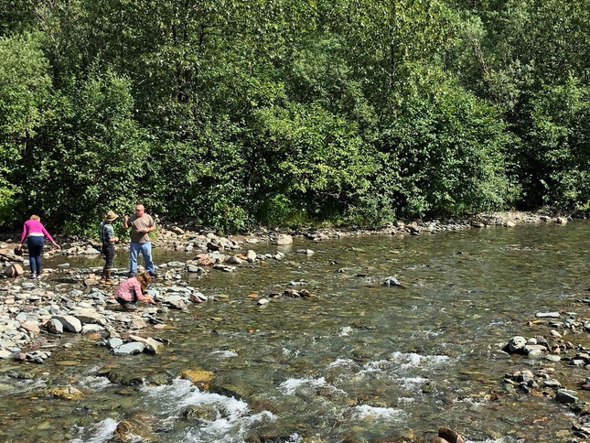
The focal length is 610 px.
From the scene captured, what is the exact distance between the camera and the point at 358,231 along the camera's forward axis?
31.5 metres

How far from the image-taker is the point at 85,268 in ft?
76.4

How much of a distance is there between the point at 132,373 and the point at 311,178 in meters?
19.8

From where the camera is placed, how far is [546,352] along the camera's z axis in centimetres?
1274

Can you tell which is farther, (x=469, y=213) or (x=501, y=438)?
(x=469, y=213)

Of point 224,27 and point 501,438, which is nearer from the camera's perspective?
point 501,438

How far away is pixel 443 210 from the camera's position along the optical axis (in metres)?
33.8

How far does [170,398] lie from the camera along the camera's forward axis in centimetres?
1174

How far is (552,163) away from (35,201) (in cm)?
2767

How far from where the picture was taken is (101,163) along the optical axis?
28.6 meters

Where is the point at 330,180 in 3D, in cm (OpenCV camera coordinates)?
(187, -205, 3153)

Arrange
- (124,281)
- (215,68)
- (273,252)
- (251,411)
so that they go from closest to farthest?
(251,411) → (124,281) → (273,252) → (215,68)

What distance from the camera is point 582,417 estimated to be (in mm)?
9621

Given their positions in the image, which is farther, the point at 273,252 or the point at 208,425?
the point at 273,252

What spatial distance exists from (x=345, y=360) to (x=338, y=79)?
77.5 ft

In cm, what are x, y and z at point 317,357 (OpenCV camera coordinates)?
(52, 303, 1350)

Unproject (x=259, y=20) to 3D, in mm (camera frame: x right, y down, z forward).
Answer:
(-1732, -10265, 32649)

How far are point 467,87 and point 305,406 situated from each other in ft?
105

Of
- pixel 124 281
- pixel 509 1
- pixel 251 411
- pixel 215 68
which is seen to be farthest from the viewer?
pixel 509 1

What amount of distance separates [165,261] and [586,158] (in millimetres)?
25453

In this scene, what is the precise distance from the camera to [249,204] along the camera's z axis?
1233 inches

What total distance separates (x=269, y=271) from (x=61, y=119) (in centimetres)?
1261

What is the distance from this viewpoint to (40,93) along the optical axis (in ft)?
93.5
